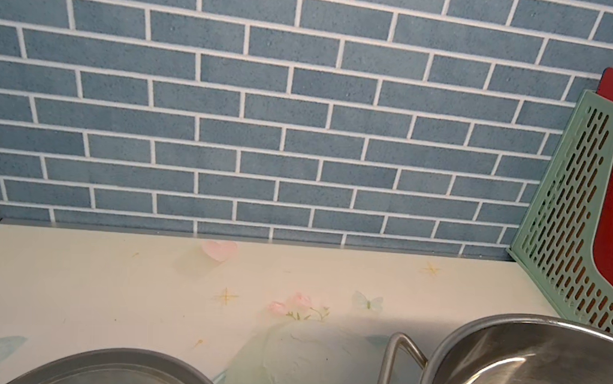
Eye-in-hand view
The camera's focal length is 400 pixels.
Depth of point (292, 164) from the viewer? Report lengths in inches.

Approximately 24.2 in

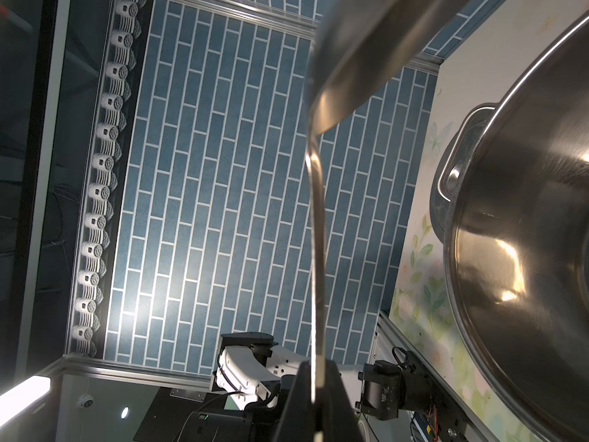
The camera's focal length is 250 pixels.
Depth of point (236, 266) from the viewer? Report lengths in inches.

Approximately 30.4 in

